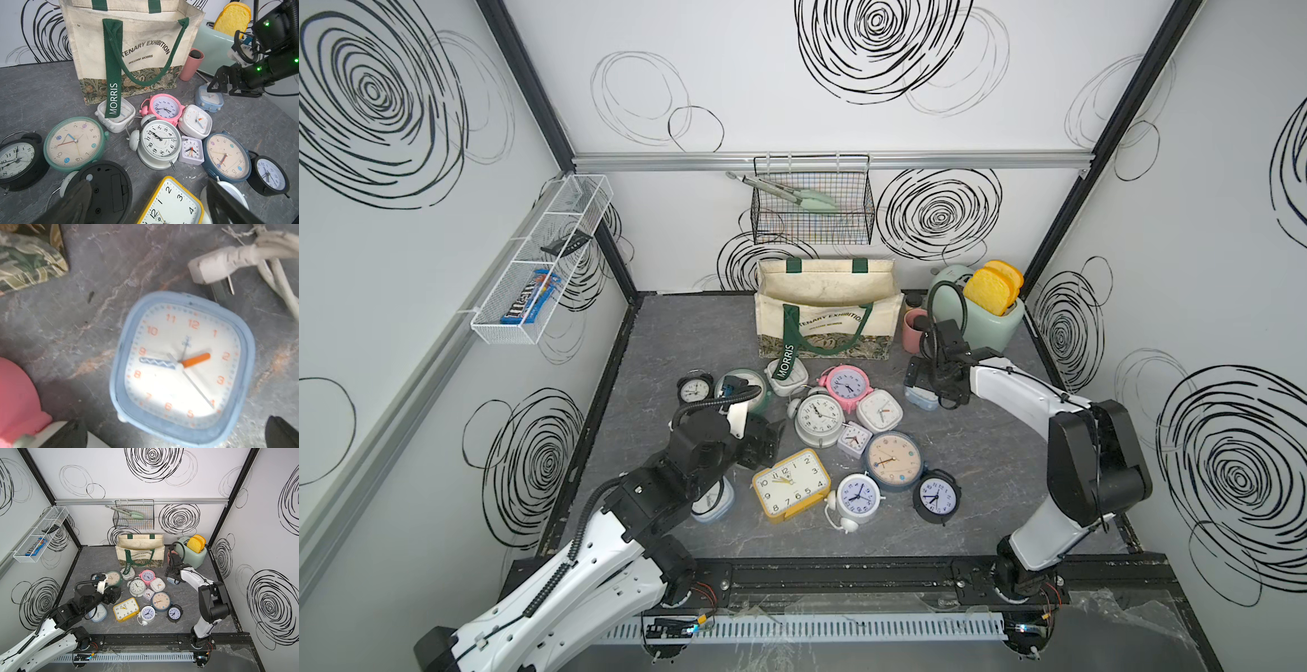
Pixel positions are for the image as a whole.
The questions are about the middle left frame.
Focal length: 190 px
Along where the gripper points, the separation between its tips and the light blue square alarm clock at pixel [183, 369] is 4 cm.
